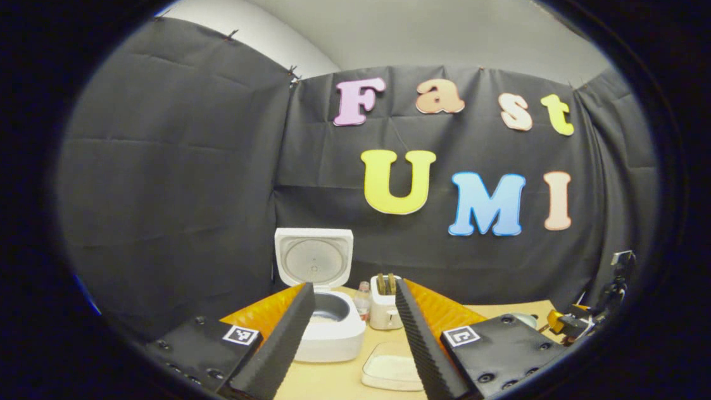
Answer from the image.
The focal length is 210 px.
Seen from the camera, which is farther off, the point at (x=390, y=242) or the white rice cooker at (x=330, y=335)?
The point at (x=390, y=242)
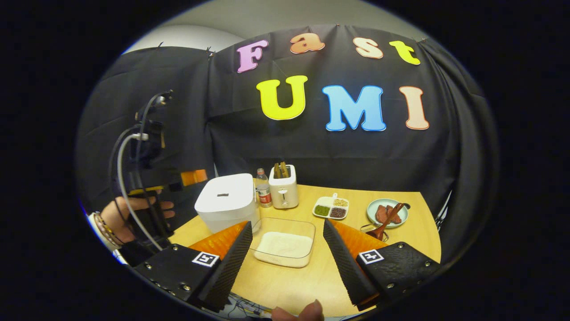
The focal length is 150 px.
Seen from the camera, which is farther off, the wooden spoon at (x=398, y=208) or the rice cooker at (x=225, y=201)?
The rice cooker
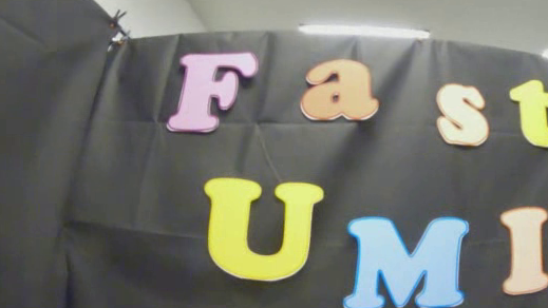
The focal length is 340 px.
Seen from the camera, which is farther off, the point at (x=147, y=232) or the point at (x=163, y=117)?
The point at (x=163, y=117)
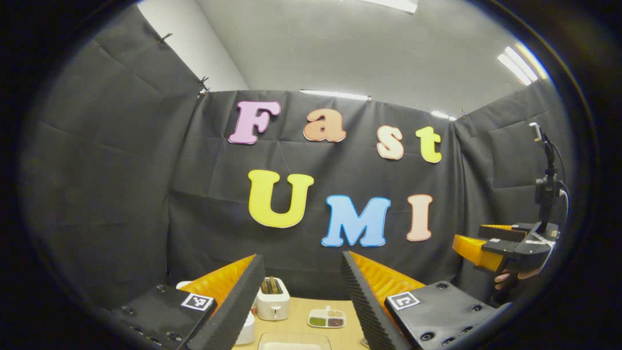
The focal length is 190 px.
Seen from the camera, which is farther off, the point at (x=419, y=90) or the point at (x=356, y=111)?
The point at (x=419, y=90)
